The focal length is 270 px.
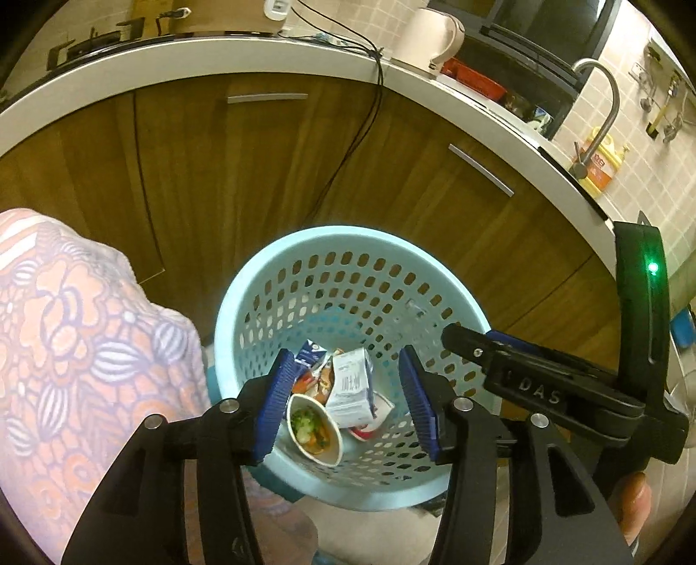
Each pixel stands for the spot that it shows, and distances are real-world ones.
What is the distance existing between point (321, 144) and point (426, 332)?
1.325 ft

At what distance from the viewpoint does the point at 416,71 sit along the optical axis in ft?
1.829

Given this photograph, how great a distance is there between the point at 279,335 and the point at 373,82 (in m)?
0.476

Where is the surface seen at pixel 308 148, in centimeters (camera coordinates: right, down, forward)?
(-7.5, -27.0, 46.2)

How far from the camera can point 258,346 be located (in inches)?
10.90

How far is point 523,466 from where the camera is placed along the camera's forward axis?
0.052 m

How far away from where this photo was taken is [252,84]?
27.5cm

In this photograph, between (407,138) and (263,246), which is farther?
(263,246)

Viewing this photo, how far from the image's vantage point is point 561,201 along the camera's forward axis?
0.297 metres

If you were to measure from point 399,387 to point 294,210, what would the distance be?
44.0 centimetres

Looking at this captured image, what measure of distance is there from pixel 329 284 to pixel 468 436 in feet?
0.908

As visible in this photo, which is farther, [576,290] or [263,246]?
[263,246]

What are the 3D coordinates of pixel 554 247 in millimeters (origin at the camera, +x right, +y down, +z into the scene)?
(348, -67, 347)

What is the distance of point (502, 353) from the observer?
10.4cm

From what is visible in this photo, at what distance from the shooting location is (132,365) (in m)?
0.099

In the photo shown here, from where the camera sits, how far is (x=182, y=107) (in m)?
0.232

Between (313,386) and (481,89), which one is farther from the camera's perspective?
(481,89)

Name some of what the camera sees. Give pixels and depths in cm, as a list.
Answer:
- blue basket (279, 278): 26.3 cm
- paper cup (314, 428): 30.0 cm
